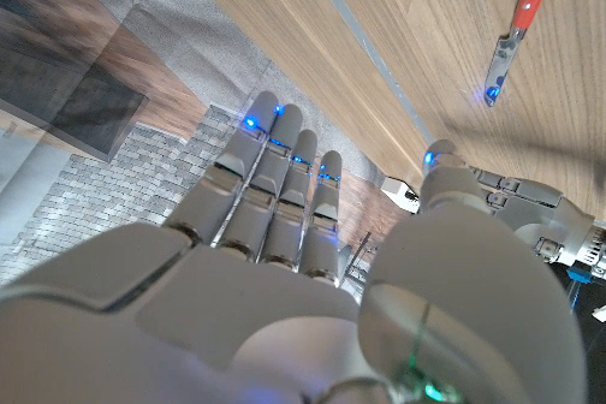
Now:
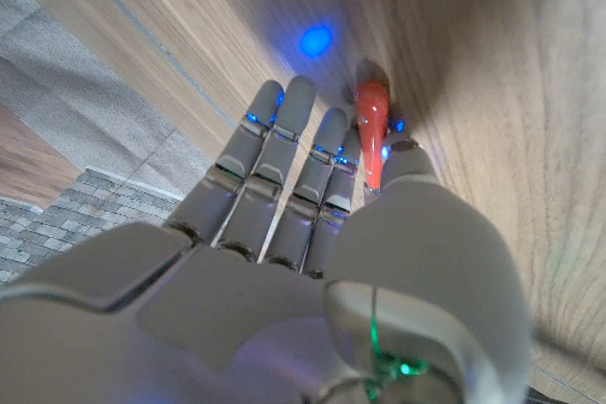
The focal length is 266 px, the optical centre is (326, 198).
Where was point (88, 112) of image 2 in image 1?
[206, 53]
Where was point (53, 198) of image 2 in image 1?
[192, 131]
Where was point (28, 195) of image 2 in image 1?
[177, 128]
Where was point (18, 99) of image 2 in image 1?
[161, 46]
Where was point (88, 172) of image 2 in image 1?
[212, 108]
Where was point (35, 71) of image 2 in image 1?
[169, 20]
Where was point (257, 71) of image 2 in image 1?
out of view
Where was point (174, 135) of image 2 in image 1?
[268, 70]
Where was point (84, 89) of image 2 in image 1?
[202, 32]
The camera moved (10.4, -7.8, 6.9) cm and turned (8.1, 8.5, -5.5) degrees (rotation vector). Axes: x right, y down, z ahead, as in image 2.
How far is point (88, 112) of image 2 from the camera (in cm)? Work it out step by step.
Match in image 1: (206, 53)
Lens distortion: small, but non-square pixels can throw off triangulation
Depth ~ 42.6 cm
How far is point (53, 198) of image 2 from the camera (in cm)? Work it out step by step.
Match in image 1: (192, 131)
Lens distortion: small
Without the rotation = (192, 131) rotated by (-8.1, -8.5, 5.5) degrees = (149, 151)
Disparity in x = 149 - 53 = 96 px
Pixels from centre = 149 - 326 = -177 px
Depth = (focal length * move right - pixels from centre * move ahead) / disparity = (266 * 10.4 - (-177) * 6.9) / 96 = (2766.4 - (-1221.3)) / 96 = 3987.7 / 96 = 41.5 cm
